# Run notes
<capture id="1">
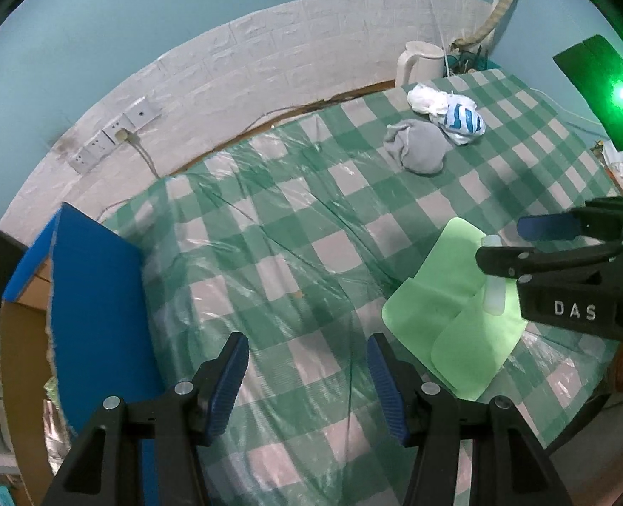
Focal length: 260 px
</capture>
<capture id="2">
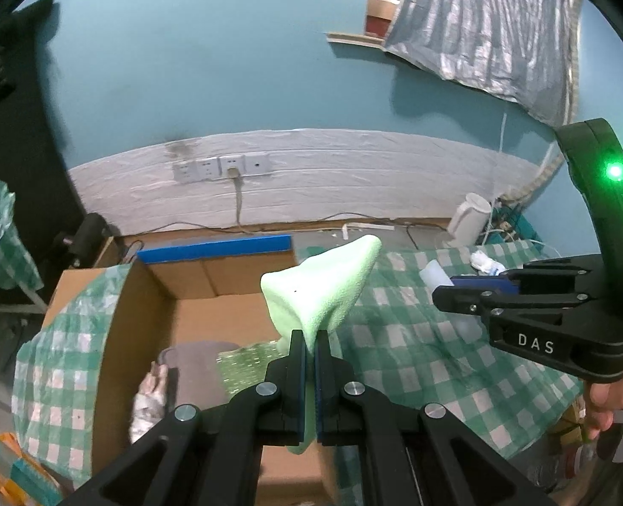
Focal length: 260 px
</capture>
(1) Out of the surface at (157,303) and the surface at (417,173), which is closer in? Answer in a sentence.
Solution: The surface at (157,303) is in front.
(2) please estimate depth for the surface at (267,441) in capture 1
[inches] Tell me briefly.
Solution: Depth: 5.7 inches.
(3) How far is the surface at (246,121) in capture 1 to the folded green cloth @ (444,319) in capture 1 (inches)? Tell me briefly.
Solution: 32.0 inches or so.
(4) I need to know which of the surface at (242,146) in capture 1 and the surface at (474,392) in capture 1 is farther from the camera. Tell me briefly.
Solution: Farther: the surface at (242,146) in capture 1
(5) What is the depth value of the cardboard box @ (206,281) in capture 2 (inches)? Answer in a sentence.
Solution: Its depth is about 14.2 inches.
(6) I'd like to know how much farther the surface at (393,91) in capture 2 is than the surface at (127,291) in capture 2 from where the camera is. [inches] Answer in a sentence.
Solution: I'd say 16.6 inches.
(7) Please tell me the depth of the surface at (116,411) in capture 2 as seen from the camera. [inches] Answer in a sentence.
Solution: I'd say 7.2 inches.
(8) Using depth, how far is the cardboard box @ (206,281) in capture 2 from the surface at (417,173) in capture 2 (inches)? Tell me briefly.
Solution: approx 34.4 inches
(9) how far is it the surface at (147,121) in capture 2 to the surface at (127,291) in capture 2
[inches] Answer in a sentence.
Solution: That's roughly 26.8 inches.
